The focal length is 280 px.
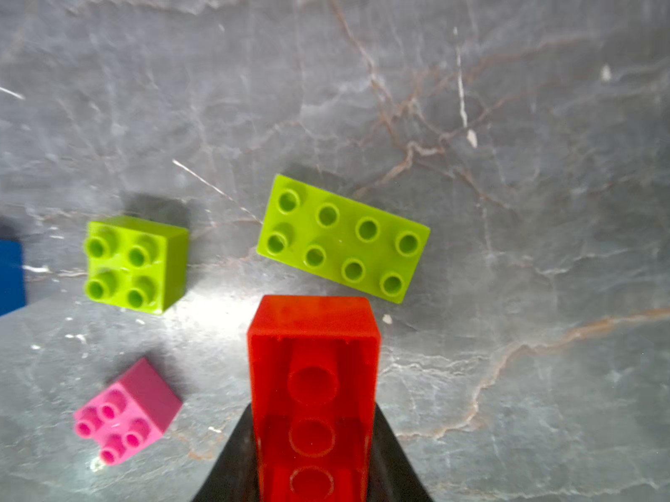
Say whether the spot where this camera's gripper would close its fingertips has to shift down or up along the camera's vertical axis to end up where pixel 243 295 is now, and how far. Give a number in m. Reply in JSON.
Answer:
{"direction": "up", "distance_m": 0.031}

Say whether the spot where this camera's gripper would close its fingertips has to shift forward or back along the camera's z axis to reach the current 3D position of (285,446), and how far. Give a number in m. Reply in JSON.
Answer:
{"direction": "back", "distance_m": 0.020}

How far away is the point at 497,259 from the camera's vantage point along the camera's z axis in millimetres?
125

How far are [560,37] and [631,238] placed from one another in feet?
0.26

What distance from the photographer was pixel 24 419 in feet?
0.47

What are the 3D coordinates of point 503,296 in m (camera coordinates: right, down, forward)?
(0.073, 0.019, 0.129)

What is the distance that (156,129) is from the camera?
0.367 feet

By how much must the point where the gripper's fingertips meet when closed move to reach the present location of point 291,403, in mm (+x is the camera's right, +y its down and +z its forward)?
(-4, -12, -21)

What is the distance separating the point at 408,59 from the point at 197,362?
0.16 m

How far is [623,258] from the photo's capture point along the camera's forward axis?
12.6 cm

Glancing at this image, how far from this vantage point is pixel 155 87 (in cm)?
10.8

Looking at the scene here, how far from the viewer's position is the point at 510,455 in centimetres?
14.7

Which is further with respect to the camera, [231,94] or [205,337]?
[205,337]

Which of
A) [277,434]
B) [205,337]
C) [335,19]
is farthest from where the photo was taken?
[205,337]

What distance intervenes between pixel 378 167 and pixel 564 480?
0.17 metres

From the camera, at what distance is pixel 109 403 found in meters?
0.12

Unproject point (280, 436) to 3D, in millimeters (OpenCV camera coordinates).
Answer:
(-15, 46, 74)

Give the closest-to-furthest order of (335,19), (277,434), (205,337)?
(277,434) < (335,19) < (205,337)

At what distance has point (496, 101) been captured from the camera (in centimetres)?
11.2

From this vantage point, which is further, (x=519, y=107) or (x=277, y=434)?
(x=519, y=107)

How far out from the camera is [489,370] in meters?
0.14

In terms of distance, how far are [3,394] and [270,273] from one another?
0.550 feet

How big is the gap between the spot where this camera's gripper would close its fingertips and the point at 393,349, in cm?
5.3

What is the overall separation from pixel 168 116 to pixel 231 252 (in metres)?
0.06

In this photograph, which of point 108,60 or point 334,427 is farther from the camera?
point 108,60

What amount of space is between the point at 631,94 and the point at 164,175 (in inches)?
7.22

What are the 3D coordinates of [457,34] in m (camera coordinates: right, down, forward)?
(0.044, -0.074, 0.107)
